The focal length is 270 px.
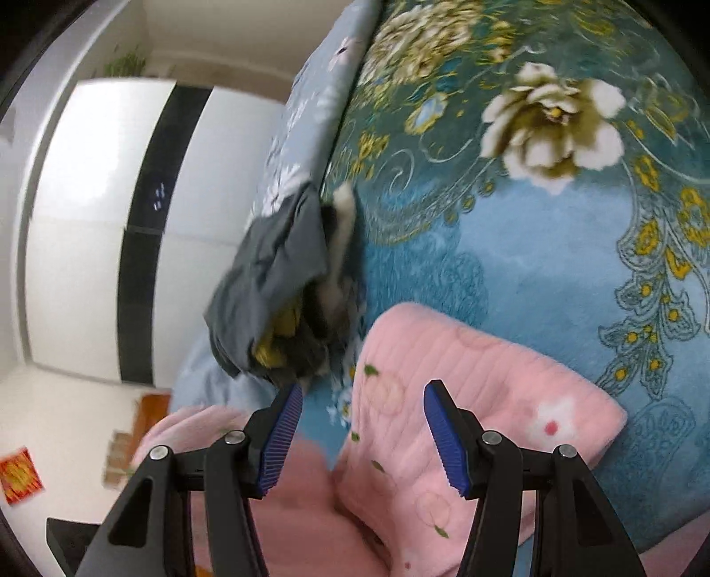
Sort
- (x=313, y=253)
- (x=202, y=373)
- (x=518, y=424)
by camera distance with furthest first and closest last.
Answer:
(x=202, y=373), (x=313, y=253), (x=518, y=424)

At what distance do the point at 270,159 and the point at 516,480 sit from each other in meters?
1.290

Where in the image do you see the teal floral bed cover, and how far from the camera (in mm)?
(510, 249), 206 mm

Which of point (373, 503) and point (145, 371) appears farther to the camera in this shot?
point (145, 371)

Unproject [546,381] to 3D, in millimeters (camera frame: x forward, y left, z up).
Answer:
(134, -114, -43)

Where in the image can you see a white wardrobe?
(89, 213)

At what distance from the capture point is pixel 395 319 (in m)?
0.234

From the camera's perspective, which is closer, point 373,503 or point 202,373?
point 373,503

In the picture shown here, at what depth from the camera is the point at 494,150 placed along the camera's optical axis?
0.710ft

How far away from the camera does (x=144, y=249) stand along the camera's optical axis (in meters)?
1.357

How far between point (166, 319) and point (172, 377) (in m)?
0.455

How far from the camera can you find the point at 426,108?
0.304m

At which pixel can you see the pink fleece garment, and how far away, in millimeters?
[459, 370], 182 millimeters

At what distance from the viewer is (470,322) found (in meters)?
0.239

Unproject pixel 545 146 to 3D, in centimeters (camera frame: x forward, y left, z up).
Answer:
(16.7, -16.4, 14.4)

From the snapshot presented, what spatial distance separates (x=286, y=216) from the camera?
0.407 m

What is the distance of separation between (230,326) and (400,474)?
0.335 meters

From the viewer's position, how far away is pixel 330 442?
0.436m

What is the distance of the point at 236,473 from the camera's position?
6.2cm

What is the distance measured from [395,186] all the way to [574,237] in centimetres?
26.2
